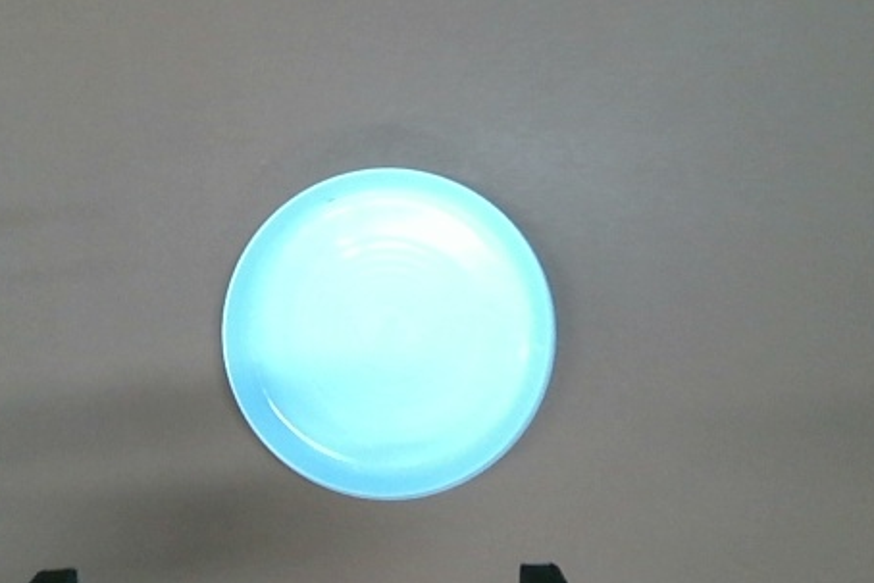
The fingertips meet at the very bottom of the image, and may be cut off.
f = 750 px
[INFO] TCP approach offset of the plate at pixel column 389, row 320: 10.4 inches
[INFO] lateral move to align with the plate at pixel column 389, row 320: Right: 1.4 inches
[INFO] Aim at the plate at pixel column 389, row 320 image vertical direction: Up
